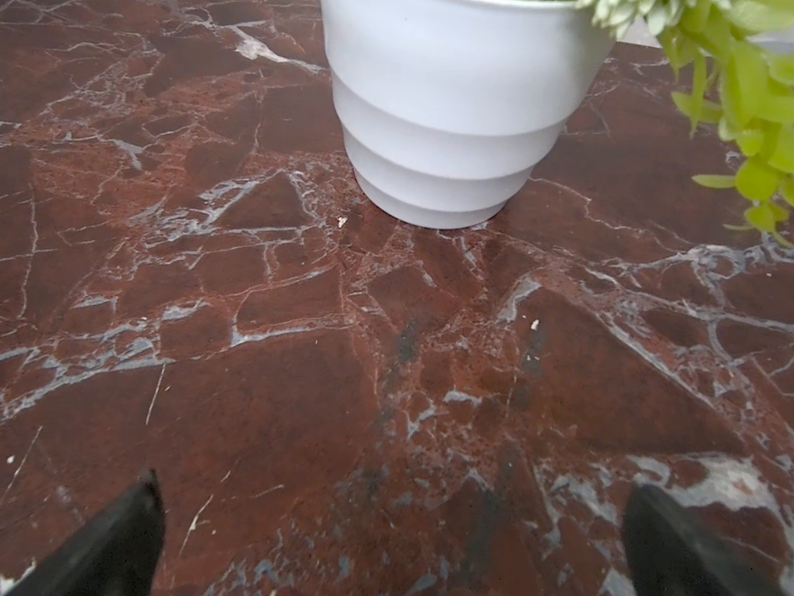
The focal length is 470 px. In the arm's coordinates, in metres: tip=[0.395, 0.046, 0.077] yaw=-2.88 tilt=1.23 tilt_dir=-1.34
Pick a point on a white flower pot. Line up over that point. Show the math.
White flower pot: at (466, 73)
Going straight down, the gripper lands at: (361, 578)
Gap right in the picture ≈ 0.027 m
Gap up in the picture ≈ 0.117 m
Picture right, in the arm's axes = (cos(yaw), sin(yaw)) = (cos(-2.88), sin(-2.88)) = (-0.966, -0.259)
Picture up, in the arm's axes = (-sin(yaw), cos(yaw)) = (0.259, -0.966)
Move = gap right · picture right + gap up · picture up = 0.027 · (-0.966, -0.259) + 0.117 · (0.259, -0.966) = (0.004, -0.120) m
Target = tip + move = (0.395, 0.046) + (0.004, -0.120) = (0.399, -0.074) m
Distance to move = √(0.004² + (-0.120)²) = 0.120 m
Lined up to begin with (within 0.02 m)? 0.120 ≥ 0.02, so no
